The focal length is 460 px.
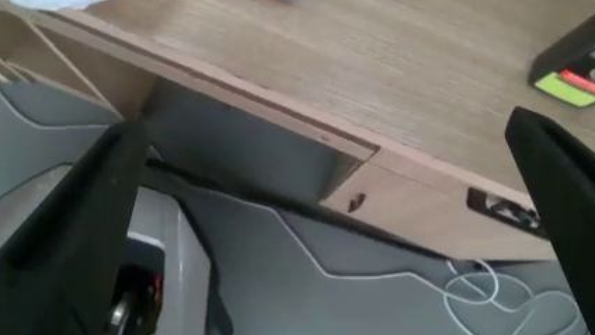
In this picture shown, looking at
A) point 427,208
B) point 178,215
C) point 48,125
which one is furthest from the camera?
point 48,125

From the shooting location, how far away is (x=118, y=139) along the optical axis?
10.8 centimetres

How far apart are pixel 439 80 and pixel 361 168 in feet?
0.676

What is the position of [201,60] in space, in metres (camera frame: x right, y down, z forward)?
(-0.091, -0.100, 0.423)

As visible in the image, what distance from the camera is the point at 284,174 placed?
114.6cm

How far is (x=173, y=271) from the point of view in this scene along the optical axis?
2.764 ft

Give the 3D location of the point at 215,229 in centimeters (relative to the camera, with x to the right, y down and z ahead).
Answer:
(-20.0, 14.9, 110.9)

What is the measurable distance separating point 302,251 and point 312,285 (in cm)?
8.2

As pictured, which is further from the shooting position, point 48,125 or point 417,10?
point 48,125

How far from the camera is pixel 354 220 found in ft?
3.744

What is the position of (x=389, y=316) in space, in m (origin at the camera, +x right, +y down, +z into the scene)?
(0.218, 0.355, 1.107)

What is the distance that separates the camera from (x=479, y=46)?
45.5cm

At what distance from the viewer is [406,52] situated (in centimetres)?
44.5

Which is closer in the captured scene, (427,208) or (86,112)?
(427,208)

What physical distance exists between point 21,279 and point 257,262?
3.453 ft

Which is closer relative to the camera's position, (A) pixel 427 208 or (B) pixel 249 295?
(A) pixel 427 208

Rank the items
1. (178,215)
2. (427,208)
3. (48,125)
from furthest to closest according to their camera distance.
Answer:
(48,125) → (178,215) → (427,208)

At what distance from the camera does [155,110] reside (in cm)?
114.3

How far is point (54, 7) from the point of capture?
404 mm

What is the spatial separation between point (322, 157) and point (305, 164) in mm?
47

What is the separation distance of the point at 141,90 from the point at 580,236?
110.0cm

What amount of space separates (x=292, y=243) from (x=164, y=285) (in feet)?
1.201

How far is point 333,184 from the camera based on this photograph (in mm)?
942
